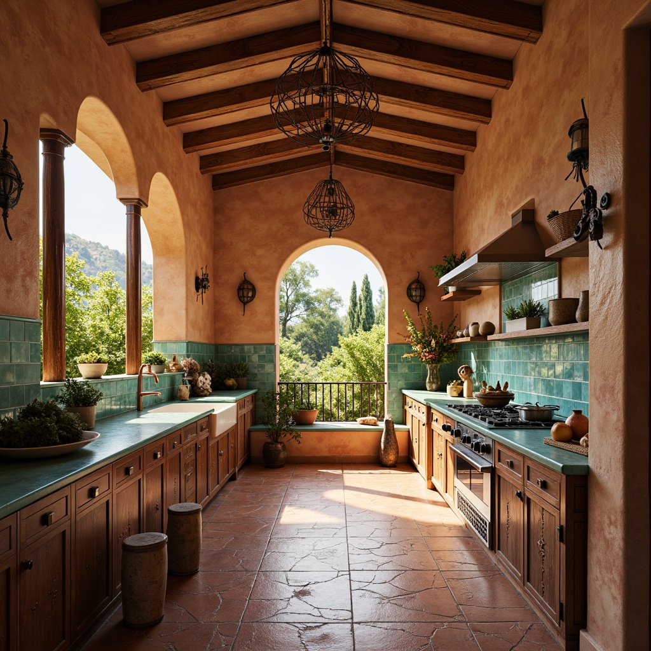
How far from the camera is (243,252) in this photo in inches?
301

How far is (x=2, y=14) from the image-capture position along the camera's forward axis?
9.36 ft

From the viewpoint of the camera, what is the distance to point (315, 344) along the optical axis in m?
26.8

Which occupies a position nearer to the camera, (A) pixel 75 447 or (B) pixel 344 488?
(A) pixel 75 447

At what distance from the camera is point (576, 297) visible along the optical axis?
11.8 ft

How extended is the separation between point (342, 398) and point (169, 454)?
12955mm

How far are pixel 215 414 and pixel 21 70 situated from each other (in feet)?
10.0

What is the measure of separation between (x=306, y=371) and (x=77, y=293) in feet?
37.4

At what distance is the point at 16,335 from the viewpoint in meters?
2.92

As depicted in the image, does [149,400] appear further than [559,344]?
Yes

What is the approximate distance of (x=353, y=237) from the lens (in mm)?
7570

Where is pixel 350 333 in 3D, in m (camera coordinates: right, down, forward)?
(1.06, 0.34, 22.19)

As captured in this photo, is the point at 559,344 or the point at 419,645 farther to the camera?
the point at 559,344

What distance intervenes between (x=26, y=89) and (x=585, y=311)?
3.52 metres

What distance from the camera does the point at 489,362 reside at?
581 centimetres

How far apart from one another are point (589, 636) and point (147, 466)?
2.52 metres

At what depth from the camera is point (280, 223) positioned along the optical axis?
25.0ft

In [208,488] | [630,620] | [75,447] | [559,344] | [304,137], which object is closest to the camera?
[630,620]

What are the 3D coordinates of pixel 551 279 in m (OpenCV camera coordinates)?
(1.77, -0.36, 4.10)

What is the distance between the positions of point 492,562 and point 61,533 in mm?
2800

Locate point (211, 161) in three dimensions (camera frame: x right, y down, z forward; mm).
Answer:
(-1518, -2187, 6984)

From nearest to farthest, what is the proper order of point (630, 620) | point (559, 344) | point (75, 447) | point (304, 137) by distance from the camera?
point (630, 620)
point (75, 447)
point (559, 344)
point (304, 137)

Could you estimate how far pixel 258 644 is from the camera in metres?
2.62
